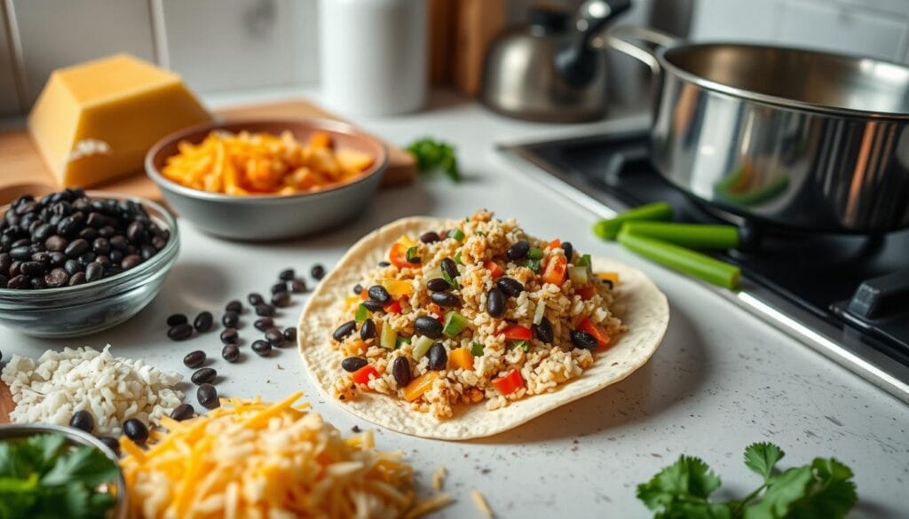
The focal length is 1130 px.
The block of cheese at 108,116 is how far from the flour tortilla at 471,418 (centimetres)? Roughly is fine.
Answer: 39
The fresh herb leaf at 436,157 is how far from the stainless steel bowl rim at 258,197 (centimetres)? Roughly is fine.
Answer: 19
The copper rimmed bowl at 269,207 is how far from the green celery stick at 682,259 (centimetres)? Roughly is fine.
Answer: 28
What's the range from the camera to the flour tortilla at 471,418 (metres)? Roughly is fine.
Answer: 0.63
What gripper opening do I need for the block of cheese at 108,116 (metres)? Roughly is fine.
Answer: 0.12
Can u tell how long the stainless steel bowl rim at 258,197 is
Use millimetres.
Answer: 169
